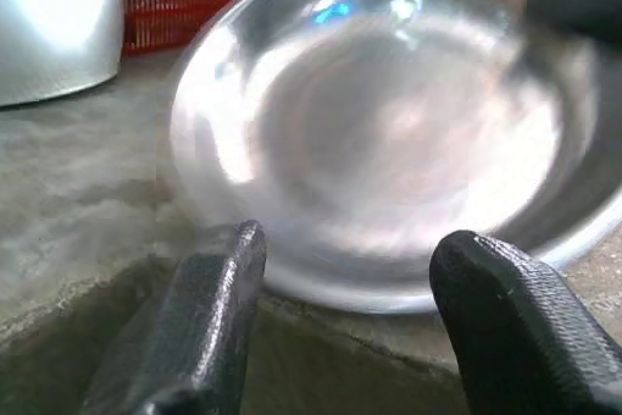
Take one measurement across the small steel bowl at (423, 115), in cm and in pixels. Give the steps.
True size ≈ 15.8 cm
Edge pixels: (186, 194), (616, 51)
Size in pixels = √((616 − 186)² + (194 − 51)²) = 453 px
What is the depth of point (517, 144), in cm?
18.6
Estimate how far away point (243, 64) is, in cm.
20.5
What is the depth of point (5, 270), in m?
0.179
